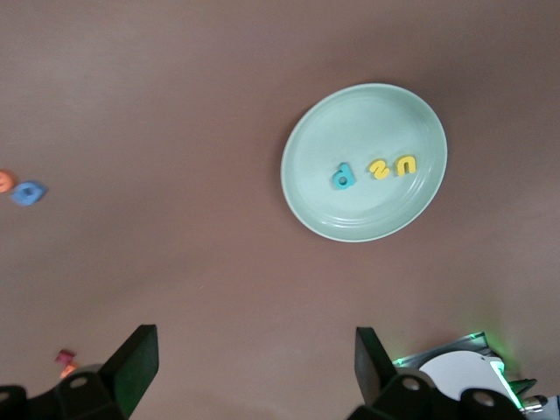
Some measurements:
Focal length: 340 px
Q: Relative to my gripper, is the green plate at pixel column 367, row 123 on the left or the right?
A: right
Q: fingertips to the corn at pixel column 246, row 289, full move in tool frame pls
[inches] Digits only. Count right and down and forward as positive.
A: Not in the image.
